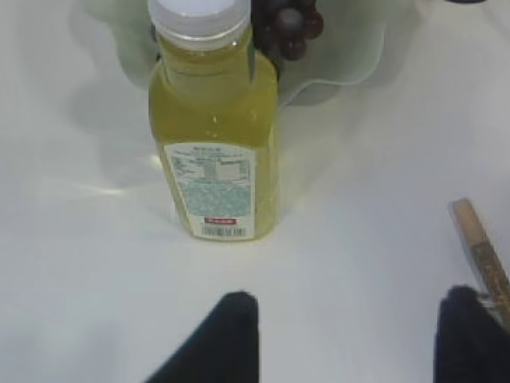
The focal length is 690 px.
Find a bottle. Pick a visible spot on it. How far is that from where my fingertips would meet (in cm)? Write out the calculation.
Where the fingertips would meet: pixel (348, 338), depth ≈ 12.0 cm
Bottle: pixel (215, 87), depth ≈ 30.3 cm
Ahead = object depth - fingertip depth = 30.3 - 12.0 = 18.3 cm
Right of the fingertips ≈ -5.5 cm
Down from the fingertips ≈ -6.2 cm
Straight-line distance = sqrt(ahead^2 + right^2 + down^2) = sqrt(18.3^2 + (-5.5)^2 + (-6.2)^2) = 20.1 cm
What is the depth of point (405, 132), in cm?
48.2
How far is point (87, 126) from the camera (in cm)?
46.6
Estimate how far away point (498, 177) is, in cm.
46.9
